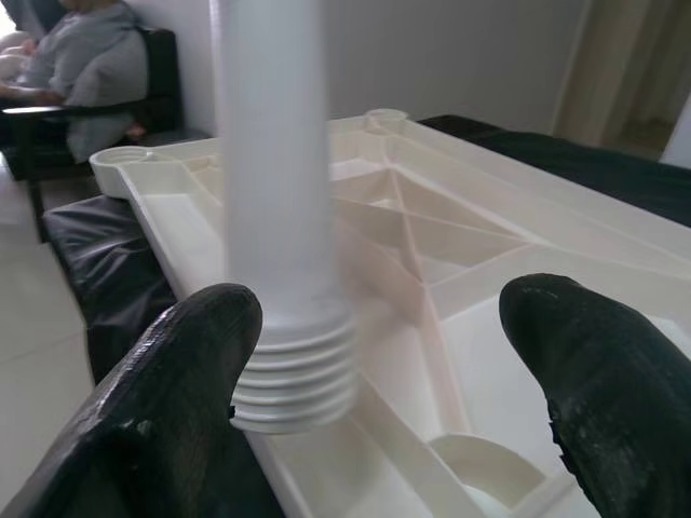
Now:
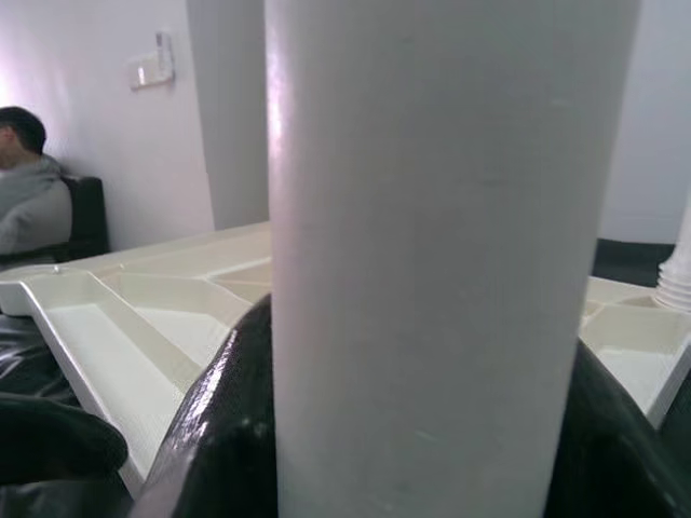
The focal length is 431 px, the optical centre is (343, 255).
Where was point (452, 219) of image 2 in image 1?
out of view
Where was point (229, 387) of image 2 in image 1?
on the gripper
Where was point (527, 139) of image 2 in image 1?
out of view
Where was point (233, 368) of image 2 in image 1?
on the gripper
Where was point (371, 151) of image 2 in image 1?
out of view
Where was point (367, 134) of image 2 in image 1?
out of view
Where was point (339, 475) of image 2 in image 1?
out of view
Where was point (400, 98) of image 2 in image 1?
out of view
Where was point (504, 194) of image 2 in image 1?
out of view
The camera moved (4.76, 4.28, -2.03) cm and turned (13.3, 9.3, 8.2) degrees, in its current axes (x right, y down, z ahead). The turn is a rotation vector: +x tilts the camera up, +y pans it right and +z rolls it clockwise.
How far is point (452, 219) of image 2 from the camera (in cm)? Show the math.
Same point in image 1: out of view, so can't triangulate
Depth by eye ≈ 5.2 cm
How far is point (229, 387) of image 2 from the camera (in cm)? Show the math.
Same point in image 1: it moves with the camera, so can't triangulate
Depth by eye ≈ 6.1 cm
